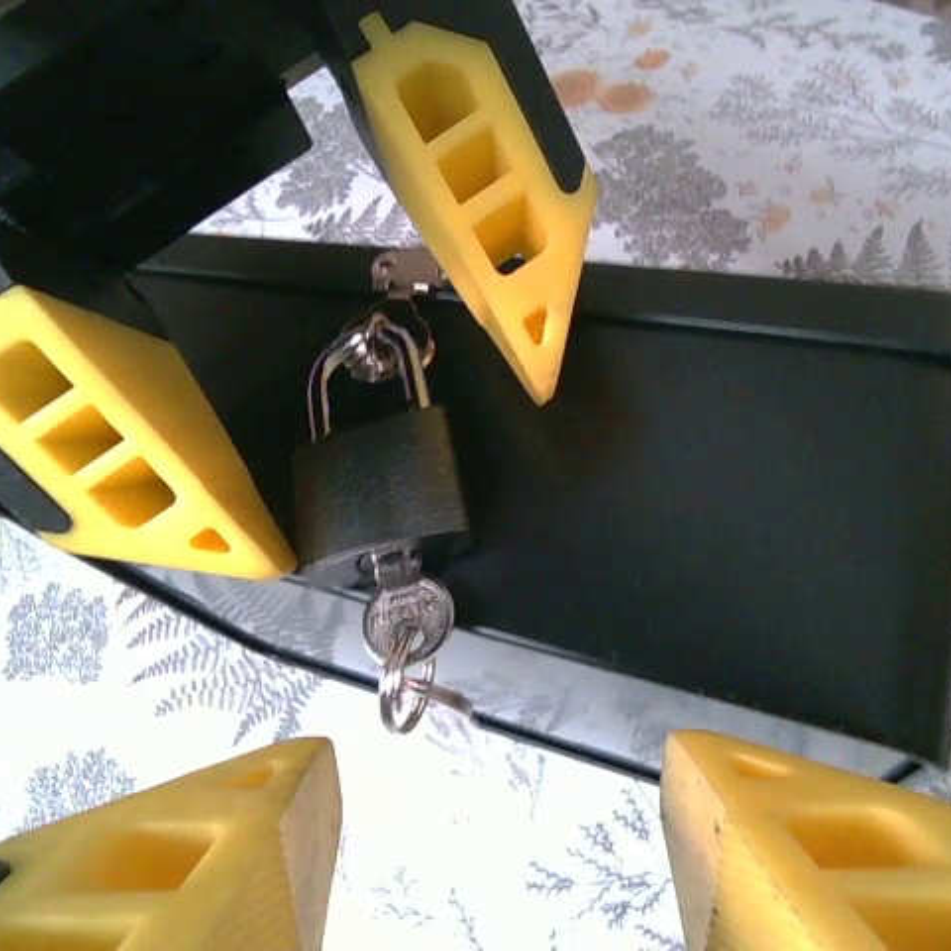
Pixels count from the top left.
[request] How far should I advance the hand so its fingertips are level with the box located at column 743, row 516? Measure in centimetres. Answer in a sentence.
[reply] The forward offset of the box located at column 743, row 516 from the gripper's fingertips along the approach axis is 4.9 cm.
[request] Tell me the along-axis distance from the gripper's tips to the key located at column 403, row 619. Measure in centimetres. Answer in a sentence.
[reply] The fingertips would draw level with the key located at column 403, row 619 after a forward move of 4.3 cm.
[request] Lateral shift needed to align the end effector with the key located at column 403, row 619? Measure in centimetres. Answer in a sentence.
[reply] For the fingers to line up with the key located at column 403, row 619, the hand should shift 1.6 cm to the left.
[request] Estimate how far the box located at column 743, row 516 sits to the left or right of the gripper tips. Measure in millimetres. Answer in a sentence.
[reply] For the fingers to line up with the box located at column 743, row 516, the hand should shift 43 mm to the right.
